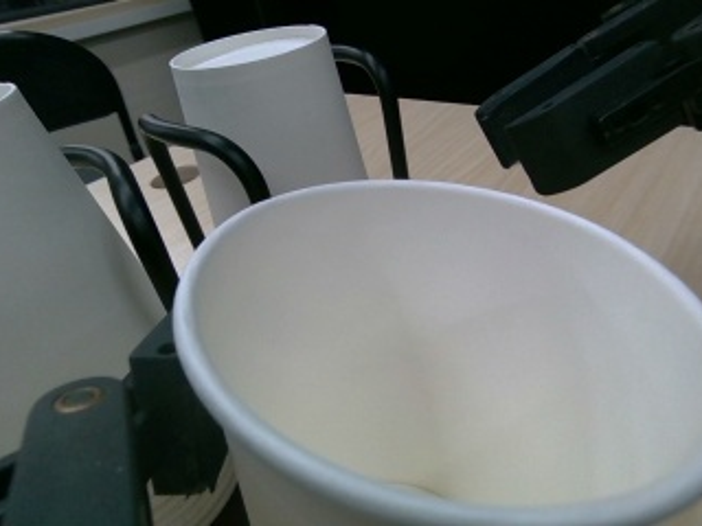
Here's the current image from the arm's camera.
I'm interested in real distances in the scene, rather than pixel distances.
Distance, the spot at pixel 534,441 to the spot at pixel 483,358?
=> around 0.020 m
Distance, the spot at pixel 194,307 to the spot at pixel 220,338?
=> around 0.011 m
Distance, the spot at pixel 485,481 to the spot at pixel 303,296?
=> around 0.062 m
